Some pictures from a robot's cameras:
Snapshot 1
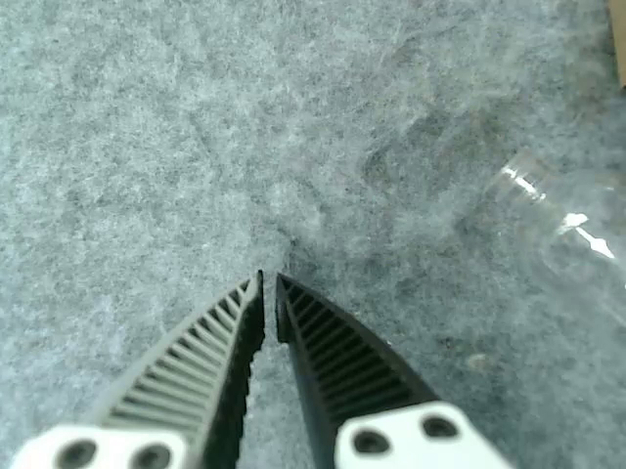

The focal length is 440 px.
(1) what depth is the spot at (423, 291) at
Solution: around 143 mm
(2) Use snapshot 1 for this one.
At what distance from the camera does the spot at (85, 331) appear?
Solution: around 144 mm
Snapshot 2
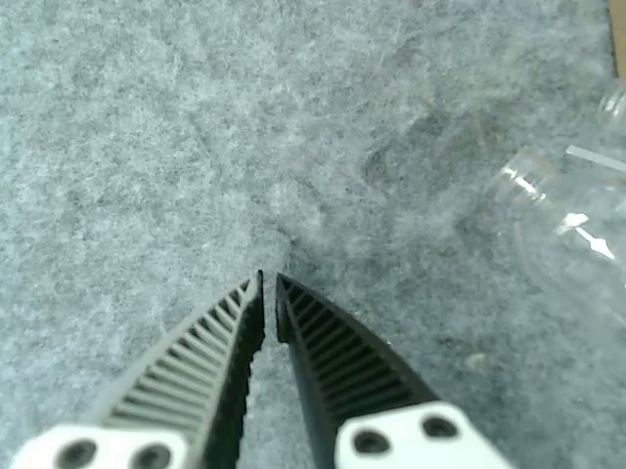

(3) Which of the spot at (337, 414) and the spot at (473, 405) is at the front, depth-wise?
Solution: the spot at (337, 414)
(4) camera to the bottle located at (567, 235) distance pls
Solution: around 143 mm
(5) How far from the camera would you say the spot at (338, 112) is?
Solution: around 155 mm
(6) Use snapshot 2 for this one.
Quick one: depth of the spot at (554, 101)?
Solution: around 153 mm
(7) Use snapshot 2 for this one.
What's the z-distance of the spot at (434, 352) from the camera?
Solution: around 139 mm
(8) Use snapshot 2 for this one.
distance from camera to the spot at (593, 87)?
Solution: around 151 mm
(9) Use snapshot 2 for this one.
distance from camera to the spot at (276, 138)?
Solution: around 154 mm
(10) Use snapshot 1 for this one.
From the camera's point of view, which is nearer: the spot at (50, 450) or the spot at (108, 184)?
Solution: the spot at (50, 450)
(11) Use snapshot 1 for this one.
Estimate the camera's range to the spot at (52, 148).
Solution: around 156 mm
